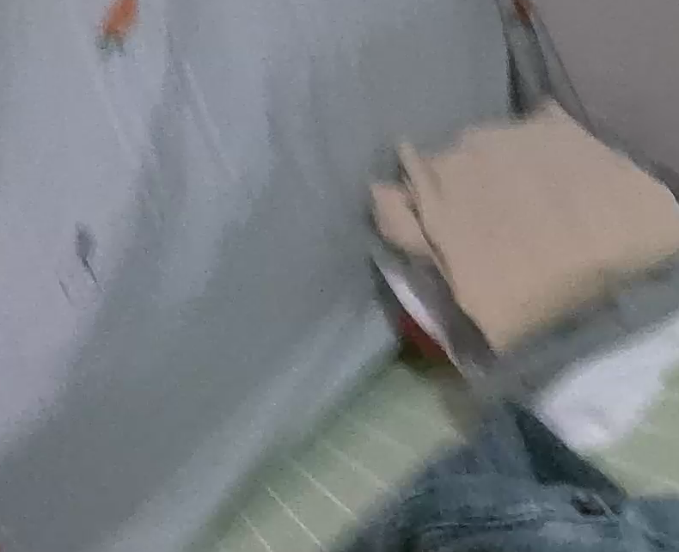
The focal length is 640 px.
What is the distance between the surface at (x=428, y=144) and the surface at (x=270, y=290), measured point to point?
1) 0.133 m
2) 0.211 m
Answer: 2
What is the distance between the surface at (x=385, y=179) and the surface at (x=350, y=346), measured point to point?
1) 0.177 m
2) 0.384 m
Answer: 1
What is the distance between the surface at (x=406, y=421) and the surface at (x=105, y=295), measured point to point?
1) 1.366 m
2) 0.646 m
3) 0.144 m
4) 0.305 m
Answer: 4
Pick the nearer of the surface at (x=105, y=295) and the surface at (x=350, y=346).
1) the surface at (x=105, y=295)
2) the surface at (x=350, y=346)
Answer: 1
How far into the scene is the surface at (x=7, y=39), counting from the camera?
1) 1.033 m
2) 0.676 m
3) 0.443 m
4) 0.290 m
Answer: 3
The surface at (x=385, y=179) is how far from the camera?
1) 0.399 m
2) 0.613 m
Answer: 2
